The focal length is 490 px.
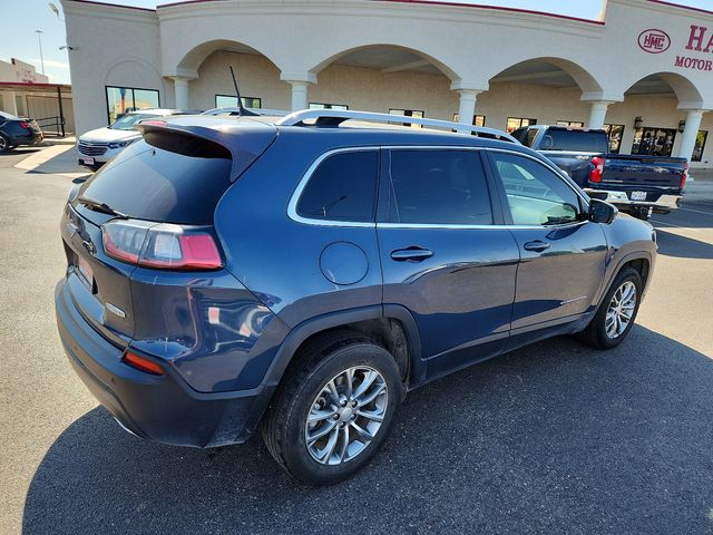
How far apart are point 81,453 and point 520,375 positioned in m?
3.06

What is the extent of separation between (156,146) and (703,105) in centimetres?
2375

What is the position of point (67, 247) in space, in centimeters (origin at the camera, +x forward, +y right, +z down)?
(283, -166, -11)

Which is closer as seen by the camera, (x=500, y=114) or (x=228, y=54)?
(x=228, y=54)

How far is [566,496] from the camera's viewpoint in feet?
8.52

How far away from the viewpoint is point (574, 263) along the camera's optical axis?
3662mm

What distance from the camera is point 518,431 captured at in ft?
10.3

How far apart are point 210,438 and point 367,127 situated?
5.89 feet

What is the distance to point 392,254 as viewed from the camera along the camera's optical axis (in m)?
2.52

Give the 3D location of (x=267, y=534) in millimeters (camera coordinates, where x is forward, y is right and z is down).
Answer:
(2248, -405, 1219)

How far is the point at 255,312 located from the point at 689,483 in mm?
2581

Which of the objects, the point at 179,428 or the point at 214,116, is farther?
the point at 214,116

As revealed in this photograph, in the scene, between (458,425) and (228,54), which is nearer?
(458,425)

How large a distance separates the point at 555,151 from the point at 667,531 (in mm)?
9596

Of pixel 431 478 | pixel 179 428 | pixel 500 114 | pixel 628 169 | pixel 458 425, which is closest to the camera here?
pixel 179 428

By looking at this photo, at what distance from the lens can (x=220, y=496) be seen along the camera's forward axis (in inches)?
96.9

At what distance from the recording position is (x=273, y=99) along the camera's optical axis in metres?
20.8

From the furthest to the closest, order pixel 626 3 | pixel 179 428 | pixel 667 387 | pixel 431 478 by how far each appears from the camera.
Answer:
pixel 626 3, pixel 667 387, pixel 431 478, pixel 179 428

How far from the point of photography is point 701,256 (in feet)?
28.0

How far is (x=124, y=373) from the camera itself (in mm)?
2078

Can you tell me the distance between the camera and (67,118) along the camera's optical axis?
3409 cm

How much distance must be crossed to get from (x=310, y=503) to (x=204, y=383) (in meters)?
0.88

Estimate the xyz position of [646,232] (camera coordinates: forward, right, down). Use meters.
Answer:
(4.39, 2.59, -0.31)
